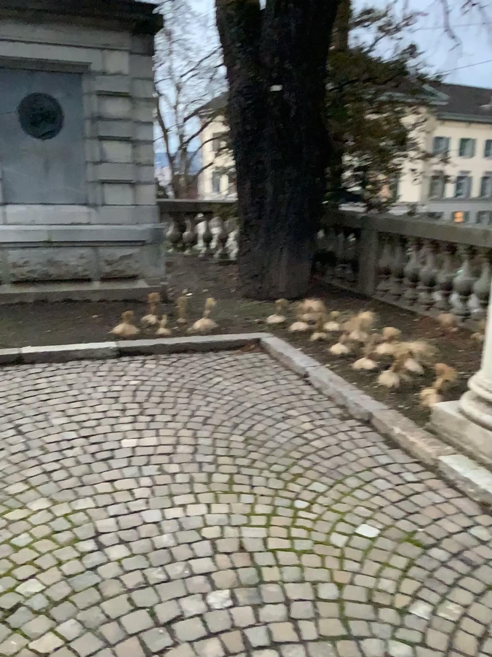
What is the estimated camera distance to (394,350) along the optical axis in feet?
14.6

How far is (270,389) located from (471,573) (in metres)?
2.09

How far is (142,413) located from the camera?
3.86 m

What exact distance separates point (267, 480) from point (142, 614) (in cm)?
108

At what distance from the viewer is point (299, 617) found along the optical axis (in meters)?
2.15

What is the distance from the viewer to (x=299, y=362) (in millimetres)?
4742

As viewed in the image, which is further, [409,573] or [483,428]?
[483,428]

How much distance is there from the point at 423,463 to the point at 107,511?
1642 mm

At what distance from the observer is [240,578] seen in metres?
2.34

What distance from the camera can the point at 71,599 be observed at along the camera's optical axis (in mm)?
2189

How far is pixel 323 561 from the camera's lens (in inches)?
97.3

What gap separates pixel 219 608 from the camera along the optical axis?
2.18 metres

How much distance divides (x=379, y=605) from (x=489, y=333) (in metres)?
1.59

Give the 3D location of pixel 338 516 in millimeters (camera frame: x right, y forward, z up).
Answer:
(412, 2801, -841)

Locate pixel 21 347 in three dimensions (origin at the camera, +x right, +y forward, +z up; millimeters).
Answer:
(-1760, 4923, -152)

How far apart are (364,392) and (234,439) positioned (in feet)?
3.56

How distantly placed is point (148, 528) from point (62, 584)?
17.9 inches

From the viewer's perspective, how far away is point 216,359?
16.2 feet

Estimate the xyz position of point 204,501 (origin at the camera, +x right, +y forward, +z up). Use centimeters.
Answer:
(-19, 287, -79)
